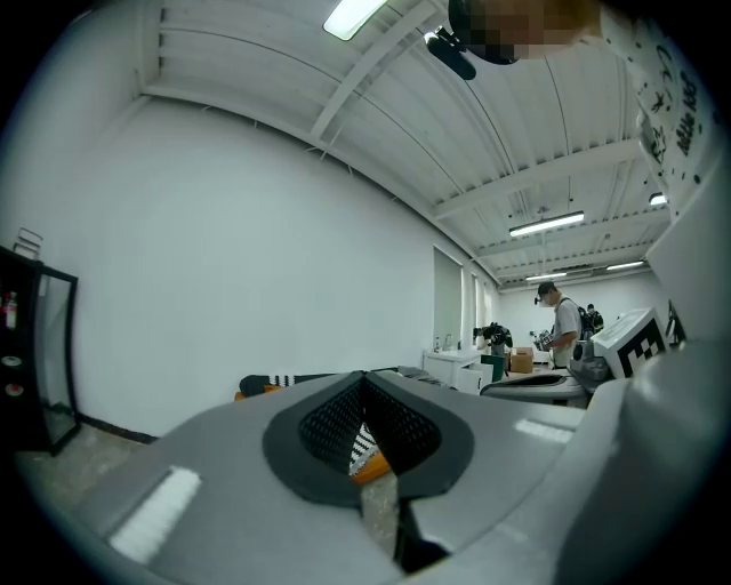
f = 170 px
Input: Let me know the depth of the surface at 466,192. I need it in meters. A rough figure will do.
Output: The range from the camera to the surface at 466,192 is 1.9 m.
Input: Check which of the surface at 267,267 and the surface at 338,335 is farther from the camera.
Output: As for the surface at 267,267 and the surface at 338,335, the farther away is the surface at 338,335.
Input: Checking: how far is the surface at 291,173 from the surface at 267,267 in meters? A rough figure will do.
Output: As the crow flies, the surface at 291,173 to the surface at 267,267 is 0.9 m.
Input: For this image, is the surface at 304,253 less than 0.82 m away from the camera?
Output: No.
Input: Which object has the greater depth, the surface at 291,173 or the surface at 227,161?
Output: Given the surface at 291,173 and the surface at 227,161, the farther one from the lens is the surface at 291,173.
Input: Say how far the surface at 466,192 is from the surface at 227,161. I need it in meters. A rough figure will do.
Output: A string stretched from the surface at 466,192 to the surface at 227,161 would measure 2.6 m.
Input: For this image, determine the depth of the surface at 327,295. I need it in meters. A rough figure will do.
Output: From the viewpoint of this photo, the surface at 327,295 is 1.4 m away.
